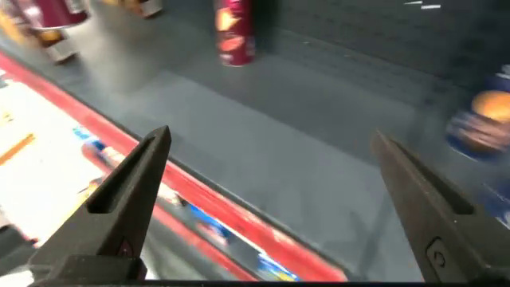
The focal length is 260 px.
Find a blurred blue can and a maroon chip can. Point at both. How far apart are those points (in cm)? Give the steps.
Blurred blue can: at (478, 131), depth ≈ 33.8 cm
Maroon chip can: at (234, 32), depth ≈ 42.0 cm
Gap in the image plane ≈ 36.2 cm
Depth gap = 42.0 − 33.8 = 8.2 cm
Straight-line distance = √(gap in the image plane² + depth gap²) = √(36.2² + 8.2²) = 37.1 cm
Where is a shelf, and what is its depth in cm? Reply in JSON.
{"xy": [303, 104], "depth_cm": 38.9}
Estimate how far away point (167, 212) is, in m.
0.658
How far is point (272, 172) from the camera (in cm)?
32.5
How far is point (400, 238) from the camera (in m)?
0.273
